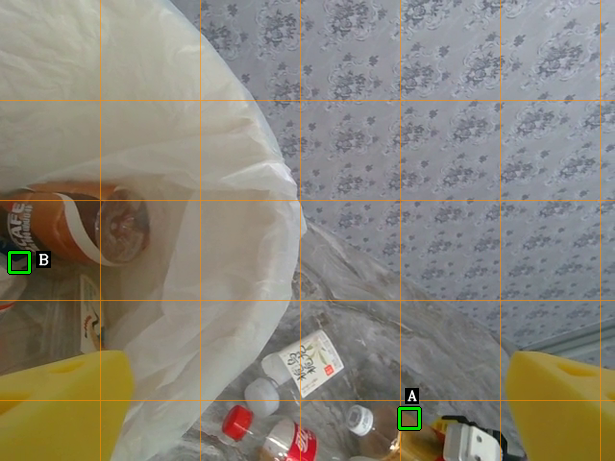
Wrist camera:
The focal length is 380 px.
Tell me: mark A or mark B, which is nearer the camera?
mark B

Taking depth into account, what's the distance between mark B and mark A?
45.5cm

